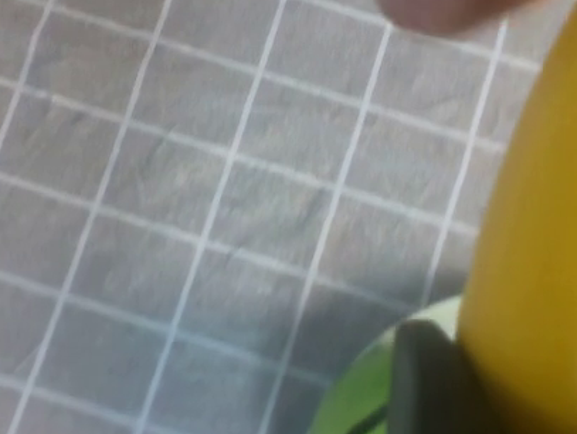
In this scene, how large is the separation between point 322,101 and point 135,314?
0.422 feet

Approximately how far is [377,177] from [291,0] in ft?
0.308

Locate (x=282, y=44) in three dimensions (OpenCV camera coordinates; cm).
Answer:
(-0.3, -8.0, 39.5)

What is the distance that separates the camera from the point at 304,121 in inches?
15.19

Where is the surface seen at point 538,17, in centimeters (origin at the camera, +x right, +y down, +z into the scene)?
(11.9, -9.5, 42.0)

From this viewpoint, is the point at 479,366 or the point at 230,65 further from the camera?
the point at 230,65

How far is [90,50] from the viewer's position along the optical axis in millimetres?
380

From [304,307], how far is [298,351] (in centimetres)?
1.9

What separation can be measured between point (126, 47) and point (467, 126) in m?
0.159

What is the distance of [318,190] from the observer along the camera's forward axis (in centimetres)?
37.7

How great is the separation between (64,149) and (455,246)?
176 mm

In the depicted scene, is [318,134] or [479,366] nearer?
[479,366]

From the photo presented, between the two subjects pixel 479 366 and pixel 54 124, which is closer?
pixel 479 366

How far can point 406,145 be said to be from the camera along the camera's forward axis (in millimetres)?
391

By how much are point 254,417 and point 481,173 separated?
0.491ft

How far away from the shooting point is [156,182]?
366 mm

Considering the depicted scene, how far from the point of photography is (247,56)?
39.0 cm

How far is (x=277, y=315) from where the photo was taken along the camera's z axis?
0.358 metres

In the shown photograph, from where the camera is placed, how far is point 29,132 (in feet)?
1.198

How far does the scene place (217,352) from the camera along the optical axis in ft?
1.147

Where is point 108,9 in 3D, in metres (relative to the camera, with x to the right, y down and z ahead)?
(-0.082, -0.095, 0.386)
